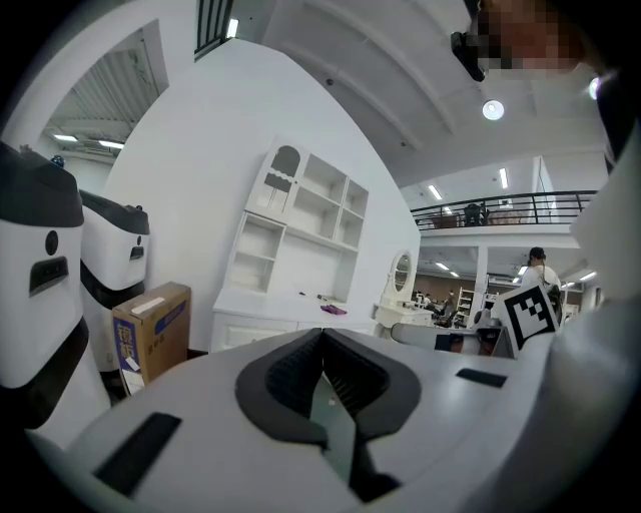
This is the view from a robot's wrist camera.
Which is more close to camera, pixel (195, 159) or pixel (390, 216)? pixel (195, 159)
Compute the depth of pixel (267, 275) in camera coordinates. 41.6 inches
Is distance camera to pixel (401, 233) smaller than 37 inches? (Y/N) N
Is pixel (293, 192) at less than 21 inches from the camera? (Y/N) N
